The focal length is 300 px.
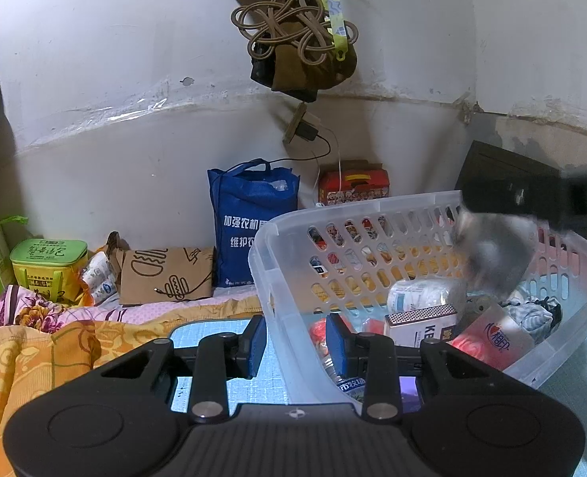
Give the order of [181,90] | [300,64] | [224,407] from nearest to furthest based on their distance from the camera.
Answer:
[224,407] < [300,64] < [181,90]

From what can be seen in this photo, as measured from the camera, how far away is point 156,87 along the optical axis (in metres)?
0.69

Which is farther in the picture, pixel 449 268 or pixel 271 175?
pixel 271 175

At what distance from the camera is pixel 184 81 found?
0.71m

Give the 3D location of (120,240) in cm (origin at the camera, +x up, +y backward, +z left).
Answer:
(0.1, -82.2, 54.3)

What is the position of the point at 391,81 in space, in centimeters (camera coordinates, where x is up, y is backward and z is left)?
(55.7, -89.5, -34.1)

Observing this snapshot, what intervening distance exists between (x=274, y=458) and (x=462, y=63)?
1.38 meters

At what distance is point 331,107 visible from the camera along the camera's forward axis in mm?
878

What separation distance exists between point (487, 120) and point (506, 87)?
7.30 inches

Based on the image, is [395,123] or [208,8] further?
[395,123]

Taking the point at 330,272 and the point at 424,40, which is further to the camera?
the point at 424,40

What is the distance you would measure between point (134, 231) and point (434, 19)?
1.33 meters

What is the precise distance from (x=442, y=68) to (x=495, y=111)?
0.943 ft

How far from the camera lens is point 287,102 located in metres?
0.83

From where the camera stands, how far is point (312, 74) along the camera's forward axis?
24.07 inches

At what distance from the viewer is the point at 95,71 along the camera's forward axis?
596mm

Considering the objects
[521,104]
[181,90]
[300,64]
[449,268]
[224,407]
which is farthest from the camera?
[521,104]

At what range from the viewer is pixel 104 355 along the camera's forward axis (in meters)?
0.53

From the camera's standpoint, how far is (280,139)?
2.858ft

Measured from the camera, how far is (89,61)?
576mm

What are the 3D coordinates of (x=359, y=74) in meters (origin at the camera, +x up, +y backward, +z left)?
(0.547, -0.856, -0.216)

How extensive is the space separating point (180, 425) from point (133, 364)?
0.120 feet

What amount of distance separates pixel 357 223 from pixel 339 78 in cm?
57.2
